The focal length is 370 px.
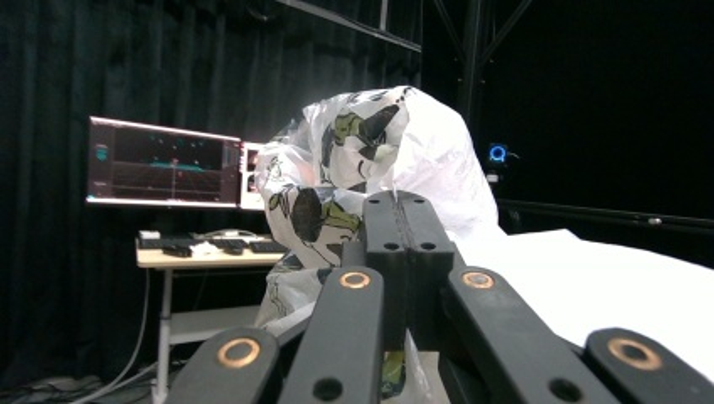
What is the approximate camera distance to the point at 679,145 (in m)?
0.958

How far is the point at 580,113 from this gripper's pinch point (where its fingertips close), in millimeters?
1322

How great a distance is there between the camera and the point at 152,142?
1.538m

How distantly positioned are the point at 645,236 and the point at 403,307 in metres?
1.226

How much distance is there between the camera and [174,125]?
1775 millimetres

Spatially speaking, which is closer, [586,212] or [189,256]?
[586,212]

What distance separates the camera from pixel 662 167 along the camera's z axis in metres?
0.986

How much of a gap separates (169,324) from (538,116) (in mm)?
1732

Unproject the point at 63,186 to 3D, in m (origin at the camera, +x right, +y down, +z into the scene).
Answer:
(-1.288, -0.073, 1.586)

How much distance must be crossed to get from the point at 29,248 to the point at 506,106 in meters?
2.062

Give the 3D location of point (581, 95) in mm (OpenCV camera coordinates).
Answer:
(731, -350, 1176)

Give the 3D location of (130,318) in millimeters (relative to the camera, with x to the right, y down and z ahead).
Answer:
(-1066, 549, 1705)

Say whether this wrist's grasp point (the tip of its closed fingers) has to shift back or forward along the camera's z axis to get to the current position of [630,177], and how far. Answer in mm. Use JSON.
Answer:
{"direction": "forward", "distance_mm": 936}

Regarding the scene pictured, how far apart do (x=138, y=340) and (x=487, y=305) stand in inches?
80.85

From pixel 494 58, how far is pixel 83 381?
2291 millimetres

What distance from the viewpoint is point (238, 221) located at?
1939mm

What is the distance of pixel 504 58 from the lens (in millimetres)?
1427

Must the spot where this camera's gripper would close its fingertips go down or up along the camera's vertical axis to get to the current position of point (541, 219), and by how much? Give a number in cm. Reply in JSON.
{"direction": "down", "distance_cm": 5.4}

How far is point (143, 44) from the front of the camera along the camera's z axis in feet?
5.576

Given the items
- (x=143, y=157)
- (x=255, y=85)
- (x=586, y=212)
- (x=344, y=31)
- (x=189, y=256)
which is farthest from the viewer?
(x=344, y=31)

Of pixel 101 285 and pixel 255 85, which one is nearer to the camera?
pixel 101 285

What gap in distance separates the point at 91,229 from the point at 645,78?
2.171 m

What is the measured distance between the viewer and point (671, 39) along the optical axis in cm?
97.7

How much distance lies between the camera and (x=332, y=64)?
7.291 ft

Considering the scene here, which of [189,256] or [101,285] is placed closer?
[189,256]

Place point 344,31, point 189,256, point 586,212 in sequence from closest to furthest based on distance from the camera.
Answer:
point 586,212 → point 189,256 → point 344,31

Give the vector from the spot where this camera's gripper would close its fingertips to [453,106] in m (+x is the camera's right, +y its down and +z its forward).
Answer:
(0.406, -0.418, 1.451)
